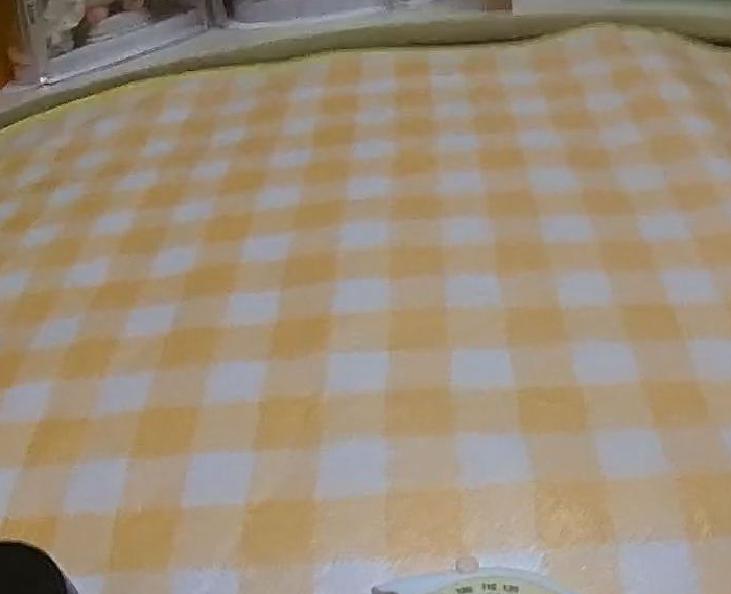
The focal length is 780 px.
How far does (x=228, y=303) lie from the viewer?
28.0 cm

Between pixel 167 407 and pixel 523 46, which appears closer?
pixel 167 407

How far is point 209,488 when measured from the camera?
21.1 cm

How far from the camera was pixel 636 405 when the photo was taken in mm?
218

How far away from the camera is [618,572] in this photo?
0.174 m

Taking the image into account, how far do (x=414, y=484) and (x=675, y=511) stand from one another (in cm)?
7.0

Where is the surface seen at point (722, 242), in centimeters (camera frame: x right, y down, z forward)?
(13.3, -2.6, 27.8)

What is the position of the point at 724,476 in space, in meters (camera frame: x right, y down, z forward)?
(0.097, 0.046, 0.194)

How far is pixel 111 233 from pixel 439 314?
0.161 m

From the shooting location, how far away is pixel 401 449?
0.215 metres

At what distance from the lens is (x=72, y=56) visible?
0.550 meters

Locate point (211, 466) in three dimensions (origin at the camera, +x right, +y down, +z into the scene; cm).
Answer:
(-4.4, 4.6, 21.7)

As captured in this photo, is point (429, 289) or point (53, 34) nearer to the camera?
point (429, 289)

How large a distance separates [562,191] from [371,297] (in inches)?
3.97

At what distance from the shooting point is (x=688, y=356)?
0.765 ft

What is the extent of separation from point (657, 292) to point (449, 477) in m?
0.109

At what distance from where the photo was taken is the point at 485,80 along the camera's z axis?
418 mm

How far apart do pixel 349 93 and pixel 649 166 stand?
170 millimetres

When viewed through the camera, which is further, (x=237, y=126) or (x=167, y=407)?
(x=237, y=126)

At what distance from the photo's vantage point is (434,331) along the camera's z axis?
0.254 m

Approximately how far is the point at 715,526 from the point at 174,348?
0.592 ft

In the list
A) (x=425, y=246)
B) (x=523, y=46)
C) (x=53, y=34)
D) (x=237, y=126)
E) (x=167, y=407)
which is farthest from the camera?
(x=53, y=34)

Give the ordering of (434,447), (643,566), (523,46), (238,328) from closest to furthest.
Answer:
(643,566), (434,447), (238,328), (523,46)
